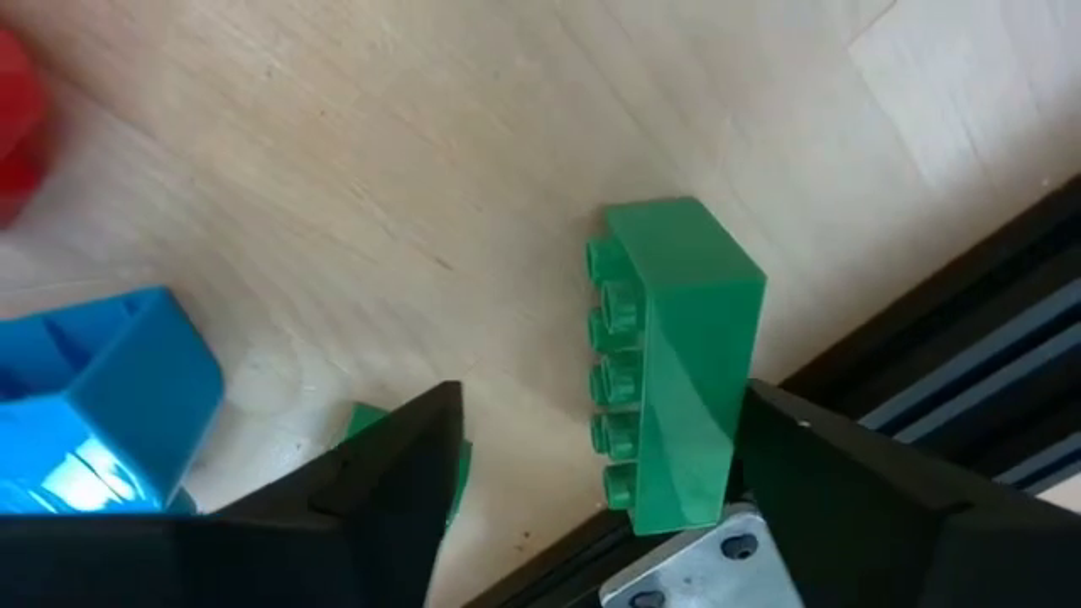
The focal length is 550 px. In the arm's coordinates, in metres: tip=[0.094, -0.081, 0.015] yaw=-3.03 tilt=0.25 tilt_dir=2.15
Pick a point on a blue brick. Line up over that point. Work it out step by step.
Blue brick: at (93, 397)
Where the gripper would land: (590, 382)
Error right in the image ≈ -0.084 m
Error up in the image ≈ 0.015 m, after correcting for the viewing angle (in raw pixels, the point is below the landing spot)
Image right, in the arm's axes = (cos(yaw), sin(yaw)) = (cos(-3.03), sin(-3.03)) = (-0.994, -0.111)
Image up, in the arm's axes = (-sin(yaw), cos(yaw)) = (0.111, -0.994)
Move = error right × image right + error up × image up = -0.084 × (-0.994, -0.111) + 0.015 × (0.111, -0.994) = (0.085, -0.006) m
New position = tip + move = (0.094, -0.081) + (0.085, -0.006) = (0.179, -0.087) m
Length of the move = √(0.085² + (-0.006)²) = 0.085 m
Lined up before the move (within 0.02 m)? 0.085 ≥ 0.02, so no
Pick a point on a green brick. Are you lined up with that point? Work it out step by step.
Green brick: at (678, 365)
Where the gripper would land: (590, 382)
Error right in the image ≈ 0.013 m
Error up in the image ≈ 0.015 m
Image right, in the arm's axes = (cos(yaw), sin(yaw)) = (cos(-3.03), sin(-3.03)) = (-0.994, -0.111)
Image up, in the arm's axes = (-sin(yaw), cos(yaw)) = (0.111, -0.994)
Move = error right × image right + error up × image up = 0.013 × (-0.994, -0.111) + 0.015 × (0.111, -0.994) = (-0.011, -0.016) m
New position = tip + move = (0.094, -0.081) + (-0.011, -0.016) = (0.083, -0.097) m
Length of the move = √((-0.011)² + (-0.016)²) = 0.019 m
Lined up (within 0.02 m)? 0.019 < 0.02, so yes
